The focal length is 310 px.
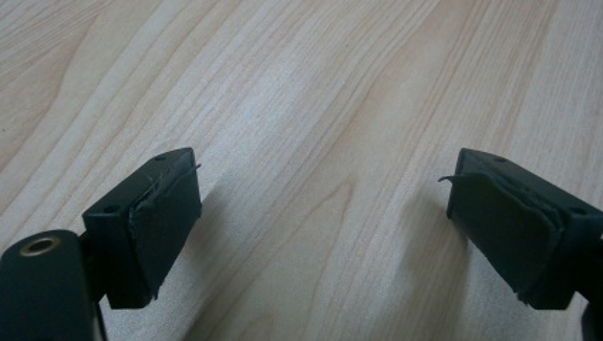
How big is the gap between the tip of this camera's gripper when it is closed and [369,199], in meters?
0.017

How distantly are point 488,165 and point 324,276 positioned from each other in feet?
0.179

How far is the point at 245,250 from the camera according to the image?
0.316 ft

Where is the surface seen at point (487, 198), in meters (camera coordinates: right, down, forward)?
(0.047, 0.007, 0.077)

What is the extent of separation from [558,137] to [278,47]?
11.4 cm

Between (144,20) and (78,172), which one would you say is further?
(144,20)

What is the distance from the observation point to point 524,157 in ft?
0.364

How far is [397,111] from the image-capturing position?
0.118 metres

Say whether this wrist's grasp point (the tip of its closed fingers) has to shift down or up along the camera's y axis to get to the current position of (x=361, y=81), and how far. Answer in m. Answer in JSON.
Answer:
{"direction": "up", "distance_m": 0.038}

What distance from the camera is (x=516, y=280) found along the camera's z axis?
0.069 m

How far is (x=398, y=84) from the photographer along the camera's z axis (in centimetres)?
12.3

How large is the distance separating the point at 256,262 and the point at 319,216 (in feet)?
0.080

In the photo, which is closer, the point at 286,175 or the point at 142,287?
the point at 142,287

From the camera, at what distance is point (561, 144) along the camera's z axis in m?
0.113

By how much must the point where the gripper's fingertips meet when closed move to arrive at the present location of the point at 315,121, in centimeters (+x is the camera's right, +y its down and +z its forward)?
(-0.5, -2.0, 0.4)

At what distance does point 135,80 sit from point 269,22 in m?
0.062

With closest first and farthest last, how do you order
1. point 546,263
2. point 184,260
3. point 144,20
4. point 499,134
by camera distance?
1. point 546,263
2. point 184,260
3. point 499,134
4. point 144,20

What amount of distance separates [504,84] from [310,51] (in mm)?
80

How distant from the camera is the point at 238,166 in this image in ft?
0.354

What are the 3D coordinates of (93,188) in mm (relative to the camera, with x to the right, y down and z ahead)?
(-71, 6, 104)

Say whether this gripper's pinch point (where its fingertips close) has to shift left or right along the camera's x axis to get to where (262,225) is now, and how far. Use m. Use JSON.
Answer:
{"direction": "left", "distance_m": 0.022}

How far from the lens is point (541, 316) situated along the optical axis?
3.53 inches

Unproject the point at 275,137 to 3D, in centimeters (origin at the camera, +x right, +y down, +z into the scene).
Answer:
(-1.0, -1.2, 11.3)

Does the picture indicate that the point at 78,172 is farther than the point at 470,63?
No

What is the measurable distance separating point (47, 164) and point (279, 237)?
0.086 metres

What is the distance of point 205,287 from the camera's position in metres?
0.092

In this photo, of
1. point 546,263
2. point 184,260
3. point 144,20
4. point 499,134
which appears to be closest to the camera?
point 546,263
